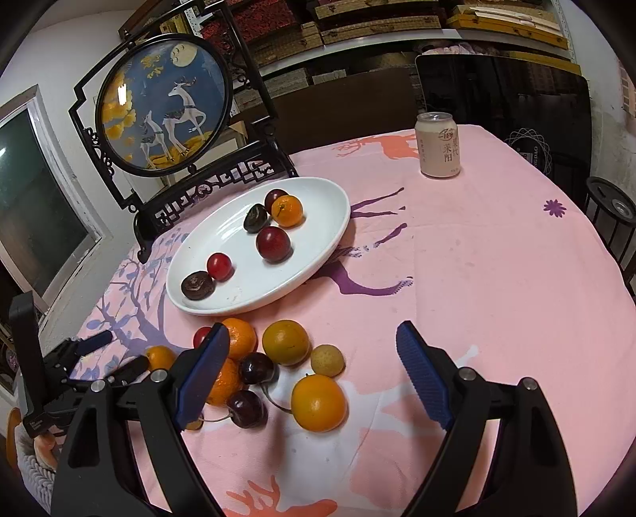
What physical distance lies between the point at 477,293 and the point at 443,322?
4.2 cm

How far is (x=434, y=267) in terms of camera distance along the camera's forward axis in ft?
0.68

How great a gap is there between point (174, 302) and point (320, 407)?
19.3 cm

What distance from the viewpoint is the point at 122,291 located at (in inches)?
15.56

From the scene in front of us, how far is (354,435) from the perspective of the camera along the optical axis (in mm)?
130

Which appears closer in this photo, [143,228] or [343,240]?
[343,240]

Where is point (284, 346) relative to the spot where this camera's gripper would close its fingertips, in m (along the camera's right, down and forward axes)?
(-0.023, 0.027, 0.043)

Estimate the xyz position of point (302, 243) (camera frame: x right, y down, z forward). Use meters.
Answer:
(-0.014, -0.019, 0.288)

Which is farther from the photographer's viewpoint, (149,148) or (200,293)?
(149,148)

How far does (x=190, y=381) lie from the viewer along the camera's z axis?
0.07 metres

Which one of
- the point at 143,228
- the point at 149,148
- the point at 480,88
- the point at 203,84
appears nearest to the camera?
the point at 203,84

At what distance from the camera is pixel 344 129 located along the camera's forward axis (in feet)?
3.28

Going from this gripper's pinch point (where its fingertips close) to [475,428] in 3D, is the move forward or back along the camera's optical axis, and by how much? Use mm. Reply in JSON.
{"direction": "back", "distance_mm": 84}

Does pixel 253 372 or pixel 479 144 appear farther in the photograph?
pixel 479 144

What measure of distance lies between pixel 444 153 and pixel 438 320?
0.782ft

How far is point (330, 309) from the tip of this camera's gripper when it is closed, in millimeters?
89

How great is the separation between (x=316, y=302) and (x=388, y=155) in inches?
12.92

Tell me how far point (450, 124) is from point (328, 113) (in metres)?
0.87

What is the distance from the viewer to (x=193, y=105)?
14.25 inches

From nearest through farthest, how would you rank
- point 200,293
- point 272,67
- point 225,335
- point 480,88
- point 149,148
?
point 225,335 < point 200,293 < point 149,148 < point 272,67 < point 480,88

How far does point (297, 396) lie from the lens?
0.454 feet

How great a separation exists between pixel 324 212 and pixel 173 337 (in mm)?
247

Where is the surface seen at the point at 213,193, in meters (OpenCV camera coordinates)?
(-0.255, -0.169, 0.564)

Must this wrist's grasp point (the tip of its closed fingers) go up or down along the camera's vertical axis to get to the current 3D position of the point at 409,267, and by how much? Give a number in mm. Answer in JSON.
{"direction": "up", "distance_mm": 30}

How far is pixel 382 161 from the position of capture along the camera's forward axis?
40.1cm

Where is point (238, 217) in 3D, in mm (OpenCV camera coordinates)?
(-125, -70, 385)

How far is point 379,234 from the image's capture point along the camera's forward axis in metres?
0.26
